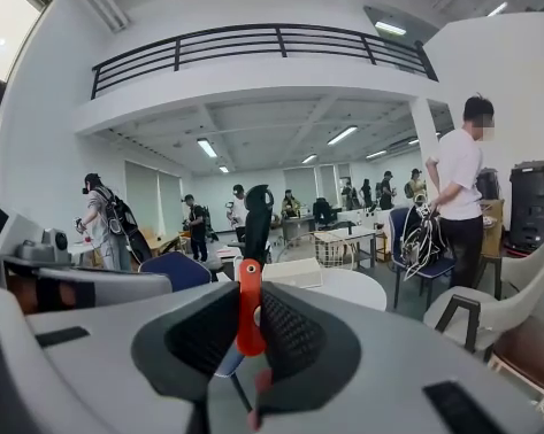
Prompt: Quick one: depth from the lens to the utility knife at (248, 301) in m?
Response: 0.11 meters

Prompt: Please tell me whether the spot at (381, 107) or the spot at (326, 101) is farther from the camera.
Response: the spot at (381, 107)

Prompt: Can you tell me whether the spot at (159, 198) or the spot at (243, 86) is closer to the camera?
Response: the spot at (243, 86)

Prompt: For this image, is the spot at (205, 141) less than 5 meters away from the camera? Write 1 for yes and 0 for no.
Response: 1

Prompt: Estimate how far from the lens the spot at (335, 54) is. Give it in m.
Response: 1.92 meters

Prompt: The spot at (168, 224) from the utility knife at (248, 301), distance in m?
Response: 5.68 meters

